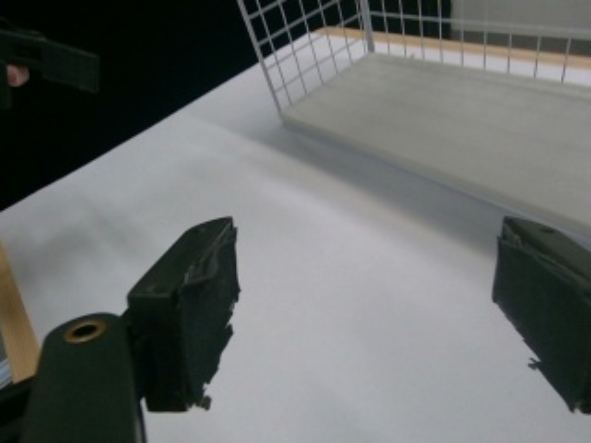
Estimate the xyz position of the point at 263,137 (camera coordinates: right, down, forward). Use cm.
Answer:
(-3.4, -9.2, 44.3)

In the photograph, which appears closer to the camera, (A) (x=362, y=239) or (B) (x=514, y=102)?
(A) (x=362, y=239)

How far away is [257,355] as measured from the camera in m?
0.255

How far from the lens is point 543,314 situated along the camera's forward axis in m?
0.077

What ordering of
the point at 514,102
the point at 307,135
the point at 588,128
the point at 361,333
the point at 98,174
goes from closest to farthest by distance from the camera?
1. the point at 361,333
2. the point at 588,128
3. the point at 514,102
4. the point at 307,135
5. the point at 98,174

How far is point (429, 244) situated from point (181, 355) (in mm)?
230

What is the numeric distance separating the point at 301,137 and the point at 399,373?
0.270 meters

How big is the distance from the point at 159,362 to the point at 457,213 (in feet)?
0.839

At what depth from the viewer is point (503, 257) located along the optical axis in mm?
91

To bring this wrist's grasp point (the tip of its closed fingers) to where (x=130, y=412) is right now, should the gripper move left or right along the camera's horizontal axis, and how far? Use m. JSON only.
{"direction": "left", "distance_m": 0.039}

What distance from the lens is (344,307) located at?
25.9 cm

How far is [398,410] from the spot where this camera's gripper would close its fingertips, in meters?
0.136

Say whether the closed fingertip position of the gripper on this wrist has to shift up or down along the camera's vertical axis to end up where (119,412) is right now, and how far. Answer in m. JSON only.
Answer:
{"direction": "down", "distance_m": 0.017}

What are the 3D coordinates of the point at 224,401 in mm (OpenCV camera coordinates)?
(-41, 106, 240)

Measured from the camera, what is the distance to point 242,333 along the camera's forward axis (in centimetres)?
27.1

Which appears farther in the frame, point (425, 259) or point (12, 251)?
point (12, 251)

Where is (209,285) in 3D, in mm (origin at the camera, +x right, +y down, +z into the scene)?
(-17, 13, 83)

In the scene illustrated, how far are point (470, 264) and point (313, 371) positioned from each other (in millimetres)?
119

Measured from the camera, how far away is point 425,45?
485 millimetres

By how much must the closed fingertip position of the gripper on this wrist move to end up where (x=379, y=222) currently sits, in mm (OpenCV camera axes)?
(45, -6, 191)

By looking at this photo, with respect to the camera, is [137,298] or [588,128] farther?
[588,128]

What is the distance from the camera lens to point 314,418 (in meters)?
0.216

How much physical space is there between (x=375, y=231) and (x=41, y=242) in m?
0.337

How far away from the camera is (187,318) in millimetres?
73

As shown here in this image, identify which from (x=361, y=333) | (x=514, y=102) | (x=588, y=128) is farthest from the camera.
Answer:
(x=514, y=102)

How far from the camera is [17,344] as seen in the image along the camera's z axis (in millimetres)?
336

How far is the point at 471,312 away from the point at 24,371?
12.56 inches
